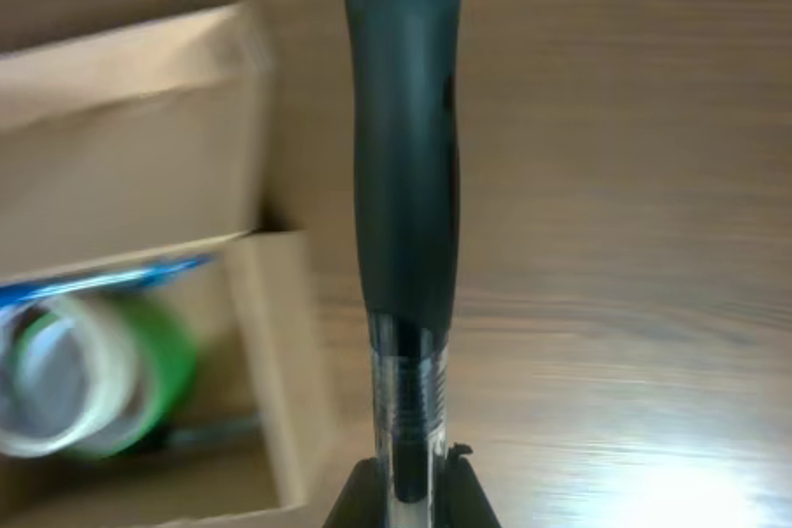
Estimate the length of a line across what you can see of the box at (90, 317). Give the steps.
Real span ≈ 27.4 cm
Edges: (40, 47), (130, 526)
Apparent span = sqrt((130 - 40)^2 + (526 - 47)^2) = 487 px
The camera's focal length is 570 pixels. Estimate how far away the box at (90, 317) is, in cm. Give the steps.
Depth = focal length * real span / apparent span = 570 * 27.4 / 487 = 32.1 cm
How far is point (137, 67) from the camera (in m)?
0.338
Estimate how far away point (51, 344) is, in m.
0.323
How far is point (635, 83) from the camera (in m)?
0.343
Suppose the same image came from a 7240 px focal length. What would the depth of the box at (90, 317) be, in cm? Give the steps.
Depth = focal length * real span / apparent span = 7240 * 27.4 / 487 = 407.3 cm
